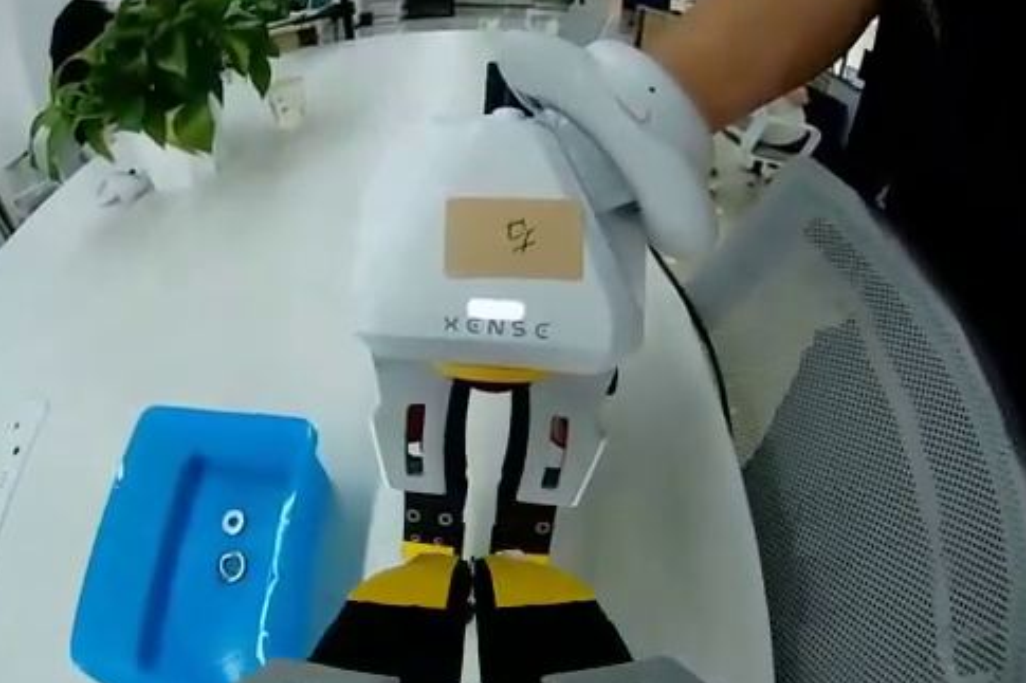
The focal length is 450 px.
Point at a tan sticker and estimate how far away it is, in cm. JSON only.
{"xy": [498, 237], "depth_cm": 8.2}
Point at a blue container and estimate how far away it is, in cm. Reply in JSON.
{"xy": [197, 584], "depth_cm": 19.8}
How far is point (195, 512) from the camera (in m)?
0.228
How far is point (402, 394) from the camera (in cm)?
15.5
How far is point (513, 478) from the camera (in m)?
0.158
